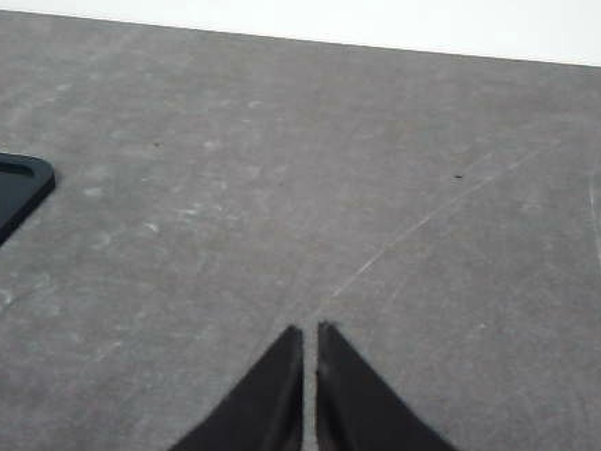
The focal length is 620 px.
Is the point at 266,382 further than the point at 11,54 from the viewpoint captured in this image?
No

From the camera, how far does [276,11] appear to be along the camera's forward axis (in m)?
0.695

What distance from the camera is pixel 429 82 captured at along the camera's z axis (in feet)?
2.035

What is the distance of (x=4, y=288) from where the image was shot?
32.6cm

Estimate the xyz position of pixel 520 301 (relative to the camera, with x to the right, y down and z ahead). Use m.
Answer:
(0.120, 0.041, 0.342)

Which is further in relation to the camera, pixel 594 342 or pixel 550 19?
pixel 550 19

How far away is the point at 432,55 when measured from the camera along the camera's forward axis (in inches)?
27.17

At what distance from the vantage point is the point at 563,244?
0.390 meters

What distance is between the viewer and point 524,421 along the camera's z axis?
27.5 centimetres

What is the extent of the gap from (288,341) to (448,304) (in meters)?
0.235

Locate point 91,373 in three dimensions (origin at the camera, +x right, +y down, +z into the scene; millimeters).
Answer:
(-93, 66, 284)

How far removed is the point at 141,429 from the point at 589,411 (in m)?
0.194

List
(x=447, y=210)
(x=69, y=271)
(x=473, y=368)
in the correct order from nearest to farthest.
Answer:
1. (x=473, y=368)
2. (x=69, y=271)
3. (x=447, y=210)

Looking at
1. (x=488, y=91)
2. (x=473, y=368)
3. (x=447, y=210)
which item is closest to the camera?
(x=473, y=368)

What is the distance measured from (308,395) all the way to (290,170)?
0.205m

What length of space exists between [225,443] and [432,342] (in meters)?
0.243

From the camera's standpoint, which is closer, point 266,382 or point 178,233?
point 266,382

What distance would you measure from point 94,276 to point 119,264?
0.016 meters

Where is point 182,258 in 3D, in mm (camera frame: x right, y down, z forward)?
(-67, 19, 356)

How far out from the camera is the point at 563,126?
1.789ft

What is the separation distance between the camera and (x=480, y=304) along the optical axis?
33.8 cm

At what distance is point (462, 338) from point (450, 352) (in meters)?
0.013

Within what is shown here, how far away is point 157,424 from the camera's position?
0.263m
